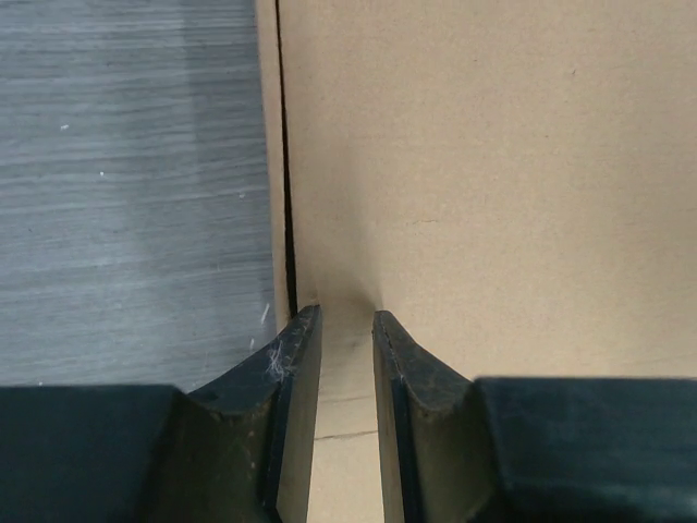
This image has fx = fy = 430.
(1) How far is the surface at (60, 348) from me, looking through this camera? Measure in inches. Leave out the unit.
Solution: 7.6
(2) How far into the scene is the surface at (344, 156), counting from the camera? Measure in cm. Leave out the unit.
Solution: 17.7
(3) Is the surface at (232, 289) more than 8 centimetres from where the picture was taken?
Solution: Yep.
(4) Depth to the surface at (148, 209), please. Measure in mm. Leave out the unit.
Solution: 186
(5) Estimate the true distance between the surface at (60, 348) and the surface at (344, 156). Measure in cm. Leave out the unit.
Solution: 15.6
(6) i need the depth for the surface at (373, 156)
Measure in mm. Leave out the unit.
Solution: 178
